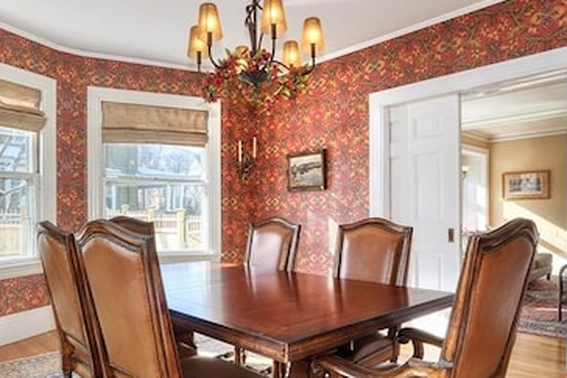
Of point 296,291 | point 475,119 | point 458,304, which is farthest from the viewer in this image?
point 475,119

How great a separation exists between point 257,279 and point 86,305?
1010mm

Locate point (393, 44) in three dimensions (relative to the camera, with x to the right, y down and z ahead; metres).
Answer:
(0.93, -1.23, 3.99)

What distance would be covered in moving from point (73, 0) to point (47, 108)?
1148mm

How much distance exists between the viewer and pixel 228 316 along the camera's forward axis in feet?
5.31

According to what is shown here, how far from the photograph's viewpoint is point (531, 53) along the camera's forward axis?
10.6ft

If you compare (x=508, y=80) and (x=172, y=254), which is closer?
(x=508, y=80)

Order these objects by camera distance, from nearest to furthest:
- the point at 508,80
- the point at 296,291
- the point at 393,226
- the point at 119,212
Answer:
the point at 296,291, the point at 393,226, the point at 508,80, the point at 119,212

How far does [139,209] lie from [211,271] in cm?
215

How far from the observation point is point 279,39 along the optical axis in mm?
4003

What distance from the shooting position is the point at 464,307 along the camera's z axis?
4.11 feet

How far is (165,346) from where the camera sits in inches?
51.1

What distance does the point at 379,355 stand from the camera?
7.04 ft

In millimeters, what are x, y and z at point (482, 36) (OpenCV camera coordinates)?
(1449, -1114, 3464)

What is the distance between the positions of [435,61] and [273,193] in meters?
2.07

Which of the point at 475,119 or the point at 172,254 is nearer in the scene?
the point at 172,254

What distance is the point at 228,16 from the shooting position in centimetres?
353

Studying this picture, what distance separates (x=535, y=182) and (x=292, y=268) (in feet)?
20.5

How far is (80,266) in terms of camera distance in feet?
5.45

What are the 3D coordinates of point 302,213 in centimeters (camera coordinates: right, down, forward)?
(19, 27, 464)

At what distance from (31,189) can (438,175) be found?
3.54 meters

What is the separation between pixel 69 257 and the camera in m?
1.66

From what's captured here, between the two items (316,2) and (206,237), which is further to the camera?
(206,237)
